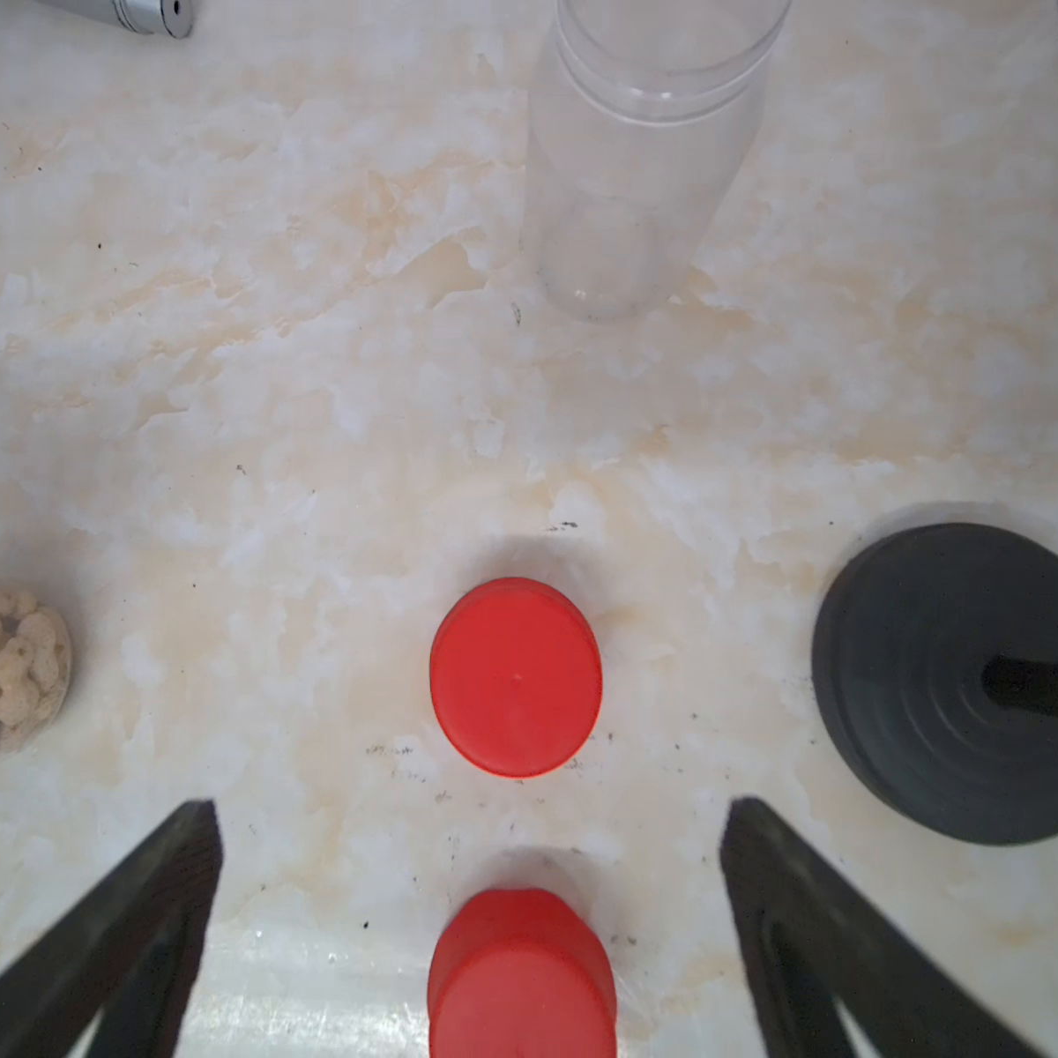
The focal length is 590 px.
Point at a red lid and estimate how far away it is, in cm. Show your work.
Location: (516, 659)
Endpoints: (430, 678), (601, 678)
Apparent size = 601 - 430 = 171 px
Actual size ≈ 6.4 cm
Depth = focal length · actual size / apparent size = 590 · 6.4 / 171 = 22.1 cm
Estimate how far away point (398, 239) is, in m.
0.285
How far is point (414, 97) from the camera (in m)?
0.295
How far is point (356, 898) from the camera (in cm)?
24.2
